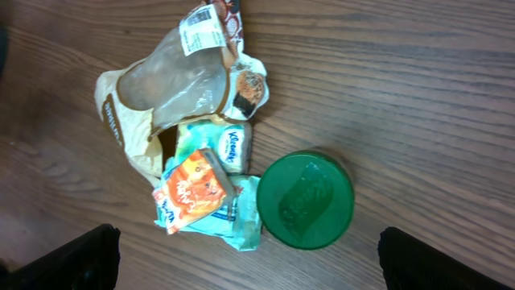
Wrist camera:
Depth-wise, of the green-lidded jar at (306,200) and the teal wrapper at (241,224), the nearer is the green-lidded jar.
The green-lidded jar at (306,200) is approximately 64 millimeters in width.
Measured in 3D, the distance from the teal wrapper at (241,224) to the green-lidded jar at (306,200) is 100 millimeters.
